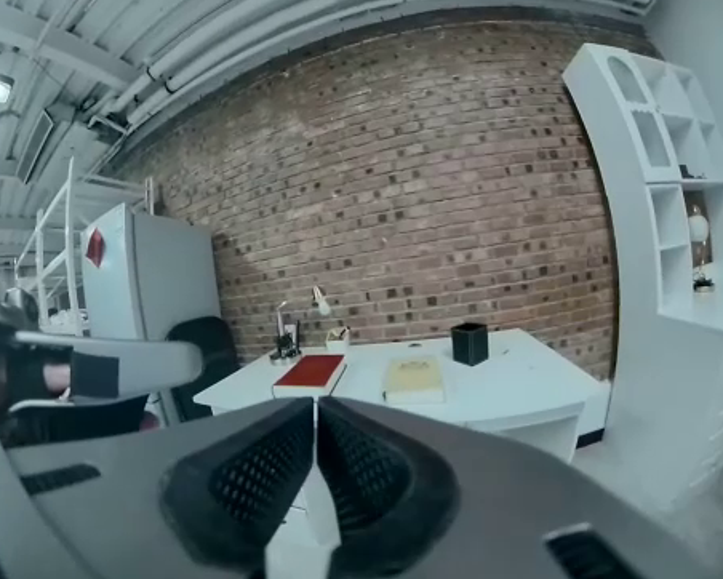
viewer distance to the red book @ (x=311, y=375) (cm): 72.3
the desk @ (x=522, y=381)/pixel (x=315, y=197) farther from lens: pixel (x=315, y=197)
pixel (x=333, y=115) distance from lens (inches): 42.3
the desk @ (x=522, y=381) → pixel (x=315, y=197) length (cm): 110.0
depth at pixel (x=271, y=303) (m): 1.221
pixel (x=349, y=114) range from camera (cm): 106.2
